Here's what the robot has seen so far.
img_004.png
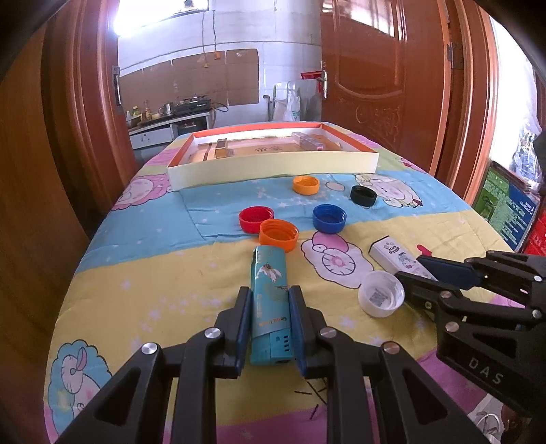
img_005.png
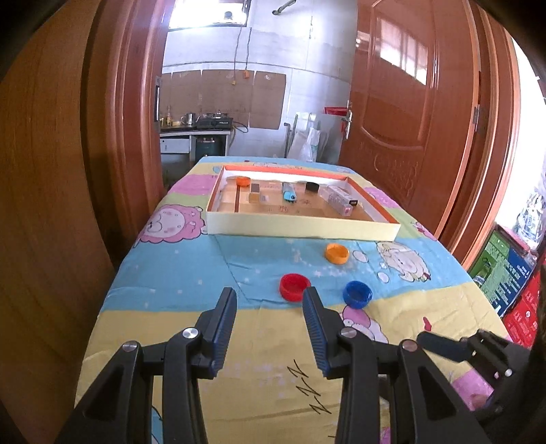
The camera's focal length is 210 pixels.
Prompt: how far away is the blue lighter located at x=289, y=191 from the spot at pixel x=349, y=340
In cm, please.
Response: 33cm

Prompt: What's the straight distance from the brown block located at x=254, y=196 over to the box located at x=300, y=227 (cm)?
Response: 11cm

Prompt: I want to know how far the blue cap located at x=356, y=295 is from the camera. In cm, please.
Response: 20cm

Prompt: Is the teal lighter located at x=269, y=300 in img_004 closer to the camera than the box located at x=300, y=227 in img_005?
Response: yes

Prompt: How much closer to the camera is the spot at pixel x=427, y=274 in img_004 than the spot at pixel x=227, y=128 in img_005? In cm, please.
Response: 145cm

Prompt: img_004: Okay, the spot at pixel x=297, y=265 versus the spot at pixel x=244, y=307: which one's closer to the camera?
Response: the spot at pixel x=244, y=307

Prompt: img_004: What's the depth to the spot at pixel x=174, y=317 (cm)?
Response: 11cm

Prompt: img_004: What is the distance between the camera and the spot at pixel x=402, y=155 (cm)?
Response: 62cm

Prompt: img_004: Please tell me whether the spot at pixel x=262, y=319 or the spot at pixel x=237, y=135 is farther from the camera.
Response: the spot at pixel x=237, y=135

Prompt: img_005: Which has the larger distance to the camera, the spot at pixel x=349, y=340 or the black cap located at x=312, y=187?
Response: the black cap located at x=312, y=187

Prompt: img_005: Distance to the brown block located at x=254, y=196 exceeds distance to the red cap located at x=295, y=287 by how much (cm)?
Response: 14cm

